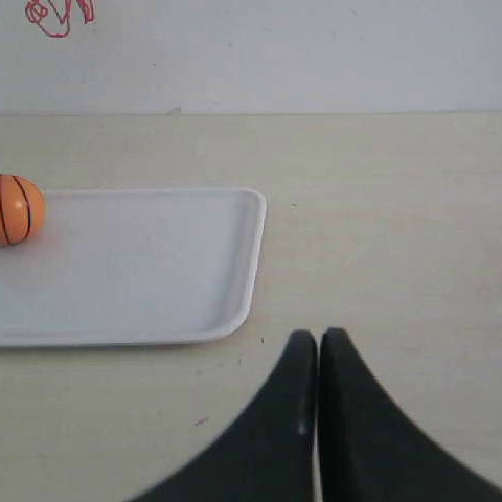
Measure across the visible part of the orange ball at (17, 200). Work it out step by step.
True size ≈ 5.6 cm
Endpoints: (17, 176), (17, 243)
Apparent size = 243 - 176 = 67 px
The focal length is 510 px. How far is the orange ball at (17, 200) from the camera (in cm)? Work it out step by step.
Distance = focal length × true size / apparent size = 510 × 5.6 / 67 = 42.6 cm
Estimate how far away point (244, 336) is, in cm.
35.8
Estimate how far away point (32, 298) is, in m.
0.395
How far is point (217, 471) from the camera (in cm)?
6.4
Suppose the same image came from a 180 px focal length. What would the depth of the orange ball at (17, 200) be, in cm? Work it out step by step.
Distance = focal length × true size / apparent size = 180 × 5.6 / 67 = 15.0 cm
